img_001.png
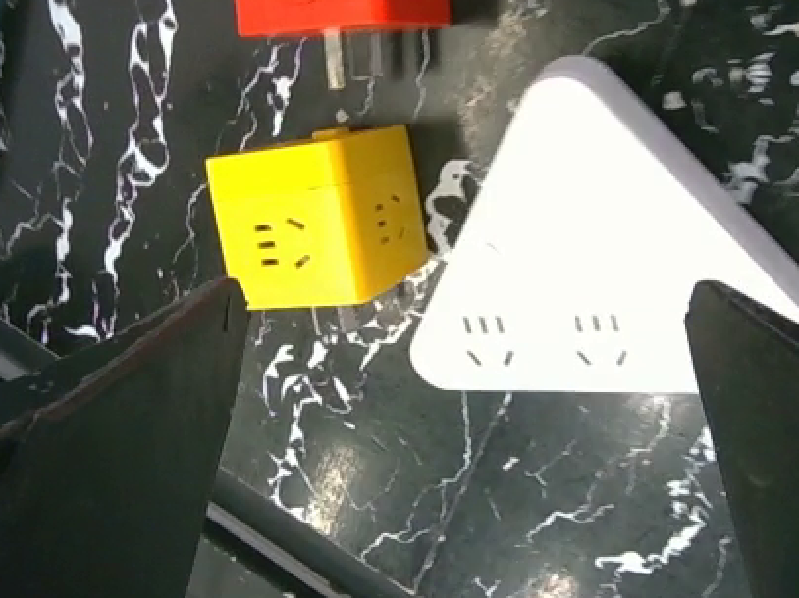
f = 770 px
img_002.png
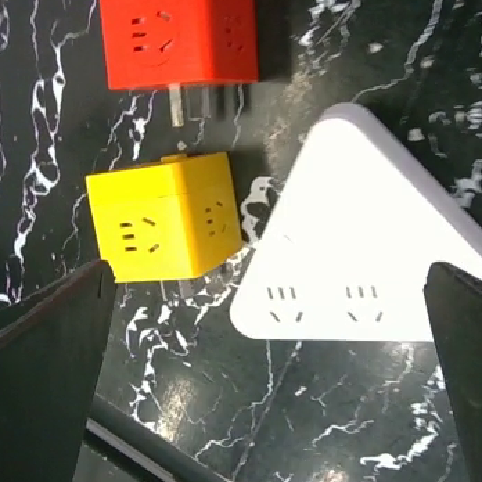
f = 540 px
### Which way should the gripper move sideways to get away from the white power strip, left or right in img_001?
Left

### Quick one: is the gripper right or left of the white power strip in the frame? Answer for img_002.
Left

